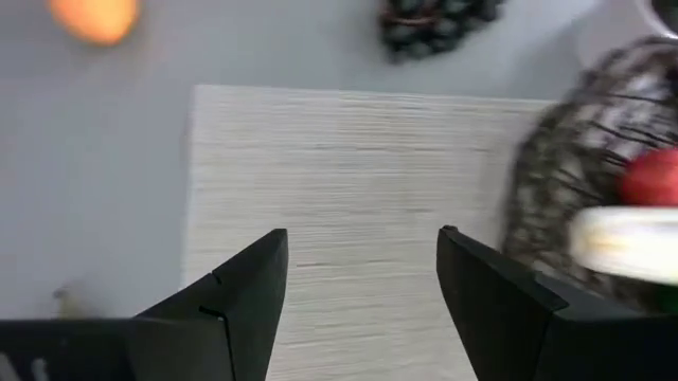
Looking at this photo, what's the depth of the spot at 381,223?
29.1 cm
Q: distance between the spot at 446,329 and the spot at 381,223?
10.2 cm
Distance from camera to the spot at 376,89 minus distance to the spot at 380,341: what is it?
4.8 cm
